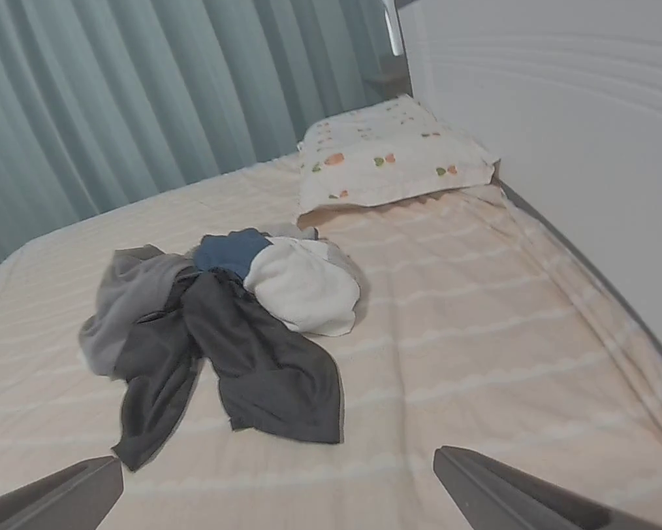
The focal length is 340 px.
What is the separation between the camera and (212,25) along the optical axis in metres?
1.227

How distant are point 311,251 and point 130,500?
1.293 feet

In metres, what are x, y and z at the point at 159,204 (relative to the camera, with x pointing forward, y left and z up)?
(1.177, 0.645, 0.239)

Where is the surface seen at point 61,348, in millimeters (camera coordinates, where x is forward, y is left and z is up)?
(530, 535, -164)

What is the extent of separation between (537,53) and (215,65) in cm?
133.7

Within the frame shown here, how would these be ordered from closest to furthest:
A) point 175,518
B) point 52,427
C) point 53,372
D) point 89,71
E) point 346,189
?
point 175,518 → point 52,427 → point 53,372 → point 346,189 → point 89,71

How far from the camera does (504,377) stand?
34.3cm

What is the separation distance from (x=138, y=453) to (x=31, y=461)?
0.214 m

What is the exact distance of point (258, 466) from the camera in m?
0.304

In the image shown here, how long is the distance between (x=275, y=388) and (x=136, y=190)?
167.6 centimetres

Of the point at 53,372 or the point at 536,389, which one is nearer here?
the point at 536,389

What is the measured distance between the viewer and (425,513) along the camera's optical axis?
244mm

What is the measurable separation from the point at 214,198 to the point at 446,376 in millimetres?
917

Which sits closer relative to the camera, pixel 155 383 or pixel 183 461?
pixel 183 461

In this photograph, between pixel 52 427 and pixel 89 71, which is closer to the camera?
pixel 52 427

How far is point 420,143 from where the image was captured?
71.5cm

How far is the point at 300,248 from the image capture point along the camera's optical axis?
0.476 m

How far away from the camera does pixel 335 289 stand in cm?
44.3

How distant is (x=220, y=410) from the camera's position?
37.2 centimetres

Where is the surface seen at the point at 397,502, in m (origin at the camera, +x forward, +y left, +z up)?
(0.256, -0.065, -0.203)

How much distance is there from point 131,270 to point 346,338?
347mm

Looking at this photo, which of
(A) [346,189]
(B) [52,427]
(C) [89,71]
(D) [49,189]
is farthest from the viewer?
(D) [49,189]

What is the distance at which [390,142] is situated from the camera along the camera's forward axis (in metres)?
0.734
